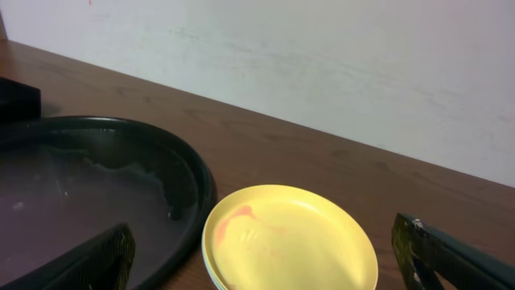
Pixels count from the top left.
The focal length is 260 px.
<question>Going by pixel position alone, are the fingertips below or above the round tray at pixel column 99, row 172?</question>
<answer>Below.</answer>
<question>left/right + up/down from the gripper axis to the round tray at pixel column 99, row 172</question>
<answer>Left by 21.6 cm; down by 11.3 cm.</answer>
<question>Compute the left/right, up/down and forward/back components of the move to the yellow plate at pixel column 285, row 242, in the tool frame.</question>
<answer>Right by 3.4 cm; down by 16.3 cm; forward by 16.0 cm.</answer>
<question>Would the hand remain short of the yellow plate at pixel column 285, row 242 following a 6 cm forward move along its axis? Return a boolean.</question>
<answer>True</answer>
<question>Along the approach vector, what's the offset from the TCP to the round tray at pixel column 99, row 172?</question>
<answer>Approximately 23.5 cm.</answer>
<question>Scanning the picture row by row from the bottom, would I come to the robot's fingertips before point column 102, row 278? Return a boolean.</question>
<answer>False.</answer>
